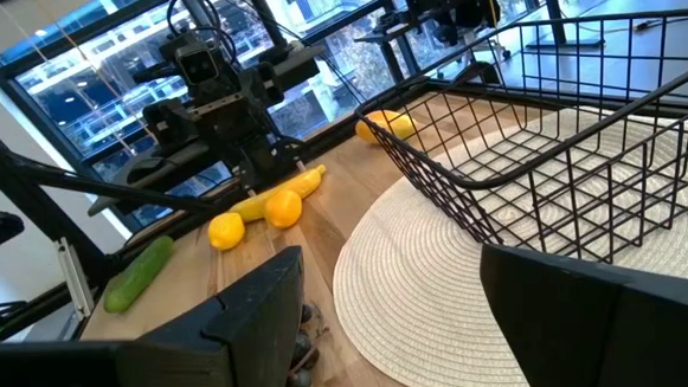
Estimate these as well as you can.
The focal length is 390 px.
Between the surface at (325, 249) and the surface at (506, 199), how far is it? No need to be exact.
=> 21 cm
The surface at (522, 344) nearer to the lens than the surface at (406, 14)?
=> yep
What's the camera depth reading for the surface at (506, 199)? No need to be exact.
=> 38 cm
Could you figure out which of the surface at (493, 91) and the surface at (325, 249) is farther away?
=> the surface at (493, 91)
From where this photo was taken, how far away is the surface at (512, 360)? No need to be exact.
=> 23 cm
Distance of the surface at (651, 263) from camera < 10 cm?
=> nope
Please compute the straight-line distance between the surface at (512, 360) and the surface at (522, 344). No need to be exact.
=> 18 cm
